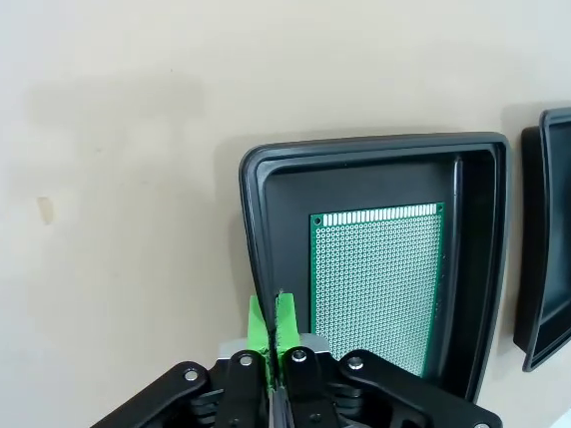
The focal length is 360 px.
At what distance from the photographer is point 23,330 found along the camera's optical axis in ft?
0.446

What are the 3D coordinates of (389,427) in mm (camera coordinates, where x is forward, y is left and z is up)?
(85, -29, -59)

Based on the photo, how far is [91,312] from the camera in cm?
14.5

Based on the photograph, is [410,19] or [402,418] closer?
[402,418]

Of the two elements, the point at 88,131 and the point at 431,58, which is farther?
the point at 431,58

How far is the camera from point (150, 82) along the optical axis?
13.6cm

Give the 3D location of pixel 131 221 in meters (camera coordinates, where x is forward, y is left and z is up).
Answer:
(0.144, 0.065, -0.004)

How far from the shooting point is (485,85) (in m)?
0.184

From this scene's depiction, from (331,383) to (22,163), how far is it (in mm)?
147

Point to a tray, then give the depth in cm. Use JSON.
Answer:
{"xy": [382, 146], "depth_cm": 13.7}

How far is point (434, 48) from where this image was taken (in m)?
0.170

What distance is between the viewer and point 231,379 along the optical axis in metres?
0.094

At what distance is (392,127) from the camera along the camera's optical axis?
0.560 ft

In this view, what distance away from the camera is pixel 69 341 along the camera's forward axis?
144 millimetres

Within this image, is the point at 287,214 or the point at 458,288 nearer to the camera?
the point at 287,214

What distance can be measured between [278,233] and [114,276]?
0.075m

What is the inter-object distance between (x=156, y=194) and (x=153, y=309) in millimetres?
53

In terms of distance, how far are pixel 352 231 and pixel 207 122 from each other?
0.267ft
